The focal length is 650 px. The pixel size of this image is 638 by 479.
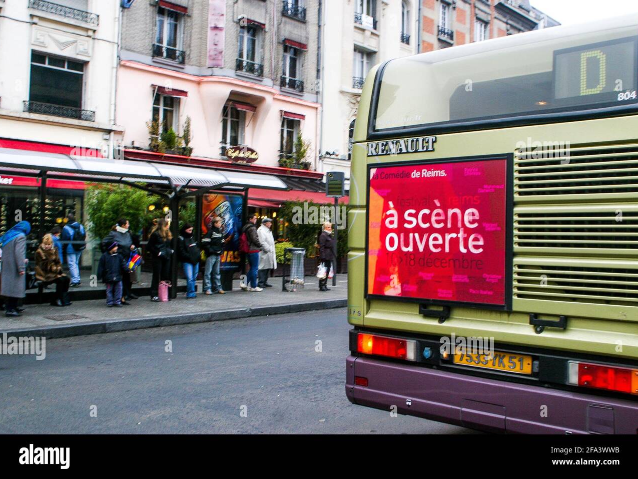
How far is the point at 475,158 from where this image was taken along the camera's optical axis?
418 centimetres

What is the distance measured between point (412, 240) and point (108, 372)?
4.36 meters

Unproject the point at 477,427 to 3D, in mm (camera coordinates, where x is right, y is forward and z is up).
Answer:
(969, 3980, -1149)

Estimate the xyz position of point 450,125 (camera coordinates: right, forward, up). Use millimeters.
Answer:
(884, 4359, 764)

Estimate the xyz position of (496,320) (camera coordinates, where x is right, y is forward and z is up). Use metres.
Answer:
(1.12, 4.08, -0.51)

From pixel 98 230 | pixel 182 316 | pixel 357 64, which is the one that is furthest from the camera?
pixel 357 64

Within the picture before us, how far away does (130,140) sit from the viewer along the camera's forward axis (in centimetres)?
2175

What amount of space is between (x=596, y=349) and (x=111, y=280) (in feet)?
32.6

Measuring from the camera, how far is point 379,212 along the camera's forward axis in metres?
4.62

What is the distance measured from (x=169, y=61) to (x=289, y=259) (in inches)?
353

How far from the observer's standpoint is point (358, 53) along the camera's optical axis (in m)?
30.4

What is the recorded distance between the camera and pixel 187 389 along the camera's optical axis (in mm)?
6434

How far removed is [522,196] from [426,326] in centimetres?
106

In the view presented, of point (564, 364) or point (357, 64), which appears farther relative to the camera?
point (357, 64)

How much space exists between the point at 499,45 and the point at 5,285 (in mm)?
8958

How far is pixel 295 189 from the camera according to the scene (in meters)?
25.2

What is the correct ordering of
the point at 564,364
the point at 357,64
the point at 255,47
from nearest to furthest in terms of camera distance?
the point at 564,364 → the point at 255,47 → the point at 357,64

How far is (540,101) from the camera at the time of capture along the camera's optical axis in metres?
4.01

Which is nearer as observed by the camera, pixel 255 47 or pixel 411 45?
pixel 255 47

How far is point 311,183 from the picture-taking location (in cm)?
2756

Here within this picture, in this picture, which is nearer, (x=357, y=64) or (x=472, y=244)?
(x=472, y=244)

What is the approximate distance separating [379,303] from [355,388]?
62 cm

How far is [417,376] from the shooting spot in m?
4.27
